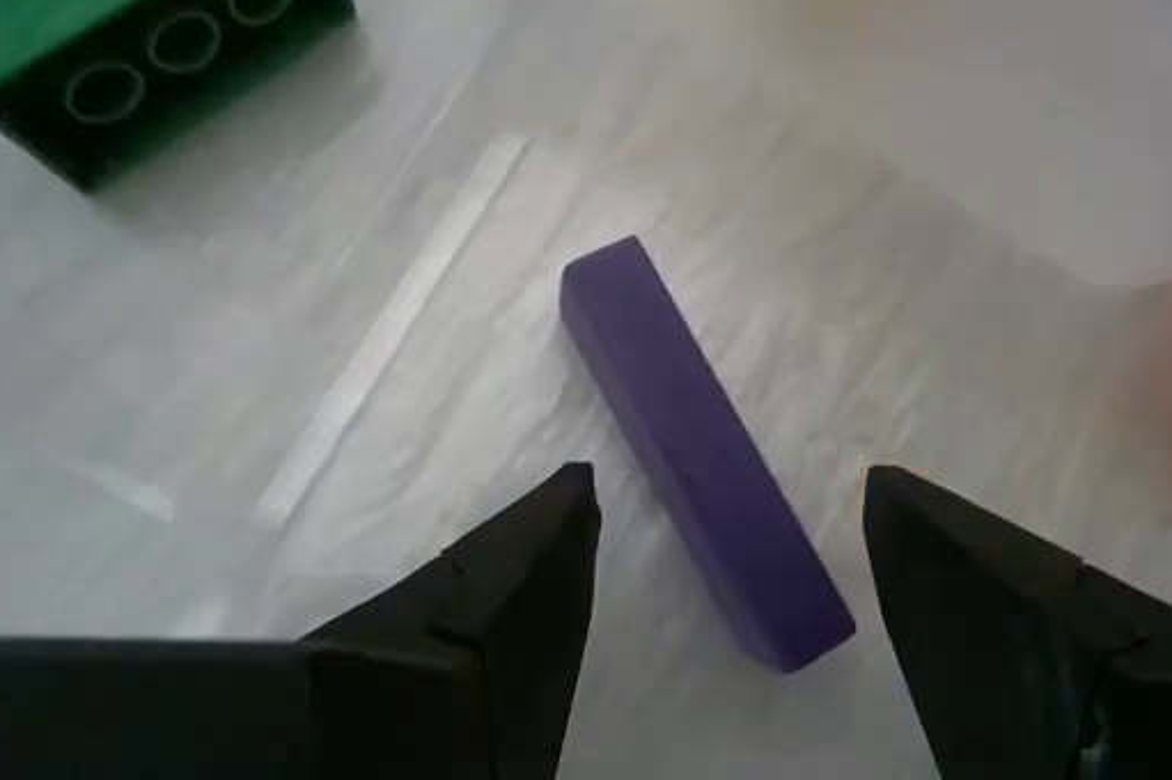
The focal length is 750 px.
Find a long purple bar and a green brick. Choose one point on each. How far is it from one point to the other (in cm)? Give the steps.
Long purple bar: at (691, 480), depth ≈ 12.2 cm
Green brick: at (131, 47), depth ≈ 12.4 cm
Difference across the image ≈ 11.9 cm
Depth difference = 12.4 − 12.2 = 0.2 cm
Straight-line distance = √(difference across the image² + depth difference²) = √(11.9² + 0.2²) = 11.9 cm
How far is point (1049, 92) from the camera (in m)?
0.18
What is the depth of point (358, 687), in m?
0.04
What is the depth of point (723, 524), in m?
0.12
